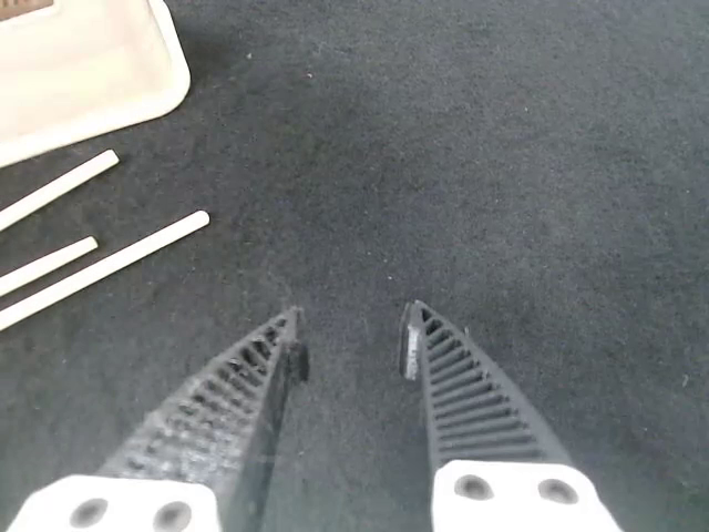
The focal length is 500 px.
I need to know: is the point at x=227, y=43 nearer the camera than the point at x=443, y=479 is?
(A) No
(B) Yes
(A)
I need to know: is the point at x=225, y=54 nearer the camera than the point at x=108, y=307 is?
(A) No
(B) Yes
(A)
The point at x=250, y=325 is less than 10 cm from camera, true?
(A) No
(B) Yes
(A)
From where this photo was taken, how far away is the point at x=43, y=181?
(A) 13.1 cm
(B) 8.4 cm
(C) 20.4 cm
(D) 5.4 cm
(C)
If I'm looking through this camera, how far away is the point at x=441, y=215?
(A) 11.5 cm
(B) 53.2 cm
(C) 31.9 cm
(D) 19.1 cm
(D)
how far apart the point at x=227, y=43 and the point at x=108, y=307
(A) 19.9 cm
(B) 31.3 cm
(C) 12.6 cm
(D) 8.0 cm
(C)
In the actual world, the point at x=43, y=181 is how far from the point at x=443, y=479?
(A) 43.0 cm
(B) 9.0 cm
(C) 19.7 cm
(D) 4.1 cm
(C)
